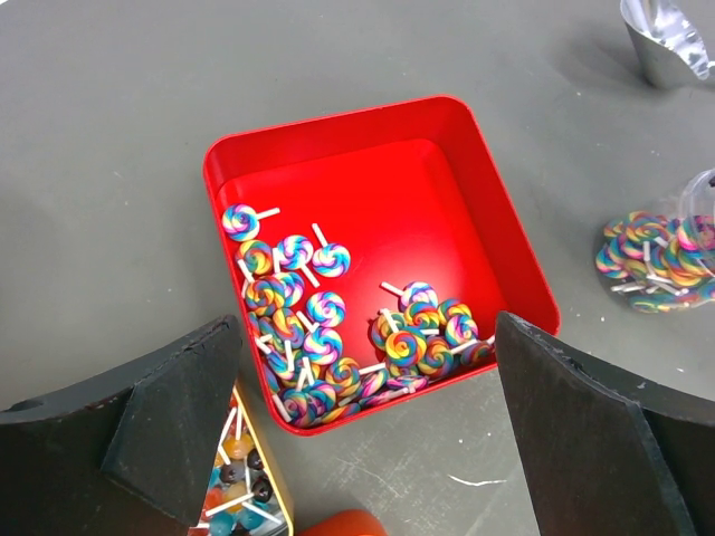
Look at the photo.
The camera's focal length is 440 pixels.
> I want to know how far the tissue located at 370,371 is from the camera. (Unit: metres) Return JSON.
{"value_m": null}
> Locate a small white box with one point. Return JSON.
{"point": null}
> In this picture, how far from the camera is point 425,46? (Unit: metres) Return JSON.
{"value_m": 0.383}
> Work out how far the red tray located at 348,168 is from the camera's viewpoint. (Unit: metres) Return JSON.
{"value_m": 0.335}
